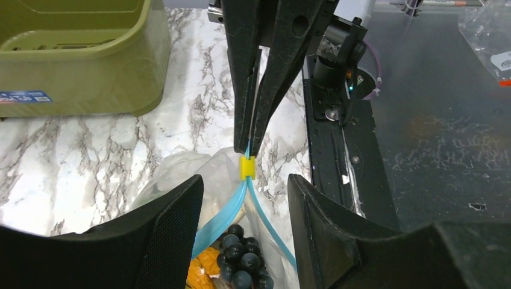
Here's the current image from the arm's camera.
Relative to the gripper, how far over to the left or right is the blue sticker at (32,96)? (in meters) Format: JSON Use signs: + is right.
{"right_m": -0.34}

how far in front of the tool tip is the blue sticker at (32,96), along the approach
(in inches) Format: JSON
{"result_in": 10}

